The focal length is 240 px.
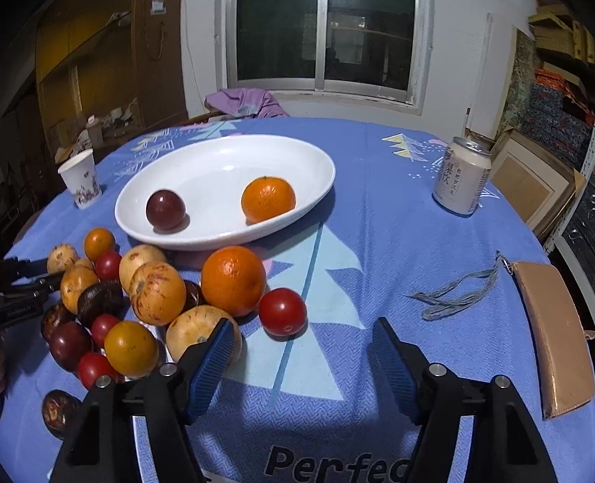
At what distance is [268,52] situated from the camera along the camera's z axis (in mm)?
1141

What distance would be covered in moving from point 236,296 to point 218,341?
0.050 m

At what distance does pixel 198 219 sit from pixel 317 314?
0.507 ft

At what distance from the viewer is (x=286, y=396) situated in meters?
0.120

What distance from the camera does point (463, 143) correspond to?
0.744 ft

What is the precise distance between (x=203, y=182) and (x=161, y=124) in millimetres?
1121

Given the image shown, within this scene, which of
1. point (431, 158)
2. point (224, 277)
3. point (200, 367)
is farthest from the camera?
point (431, 158)

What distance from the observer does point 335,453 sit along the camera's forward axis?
90mm

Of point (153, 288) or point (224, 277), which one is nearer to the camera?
point (153, 288)

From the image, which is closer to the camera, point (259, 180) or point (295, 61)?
point (259, 180)

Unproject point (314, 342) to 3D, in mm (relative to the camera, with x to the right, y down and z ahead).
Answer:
(11, 65, 146)

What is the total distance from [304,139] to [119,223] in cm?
35.5

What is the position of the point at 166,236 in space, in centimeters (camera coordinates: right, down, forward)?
(-12.7, -0.6, 21.2)

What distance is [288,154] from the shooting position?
32.8cm

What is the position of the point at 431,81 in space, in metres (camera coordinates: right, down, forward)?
(0.710, -0.888, 0.962)

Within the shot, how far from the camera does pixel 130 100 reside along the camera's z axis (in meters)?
1.088

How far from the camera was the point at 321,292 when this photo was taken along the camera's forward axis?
17.7cm

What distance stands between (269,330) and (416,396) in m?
0.100

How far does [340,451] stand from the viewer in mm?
91

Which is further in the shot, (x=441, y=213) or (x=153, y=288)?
(x=441, y=213)

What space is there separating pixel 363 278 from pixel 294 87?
1.431 metres

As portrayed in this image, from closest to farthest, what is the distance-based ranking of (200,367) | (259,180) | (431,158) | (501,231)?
(200,367)
(259,180)
(501,231)
(431,158)

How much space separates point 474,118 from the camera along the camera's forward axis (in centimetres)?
98.8
